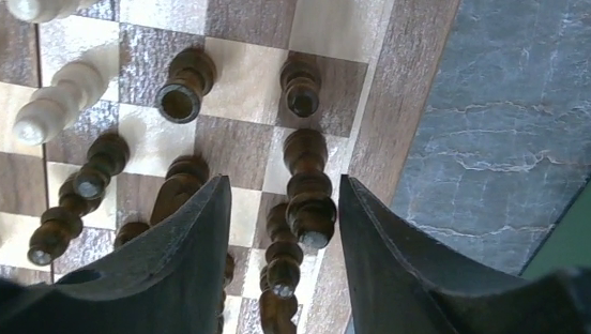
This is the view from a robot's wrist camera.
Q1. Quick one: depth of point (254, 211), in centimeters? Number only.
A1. 19.9

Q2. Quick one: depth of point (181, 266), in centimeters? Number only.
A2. 8.2

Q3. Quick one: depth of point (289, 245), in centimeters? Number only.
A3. 17.8

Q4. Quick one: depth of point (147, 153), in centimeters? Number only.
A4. 18.4

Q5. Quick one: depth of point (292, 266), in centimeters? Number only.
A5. 17.1

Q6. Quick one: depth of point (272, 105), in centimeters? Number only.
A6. 17.4

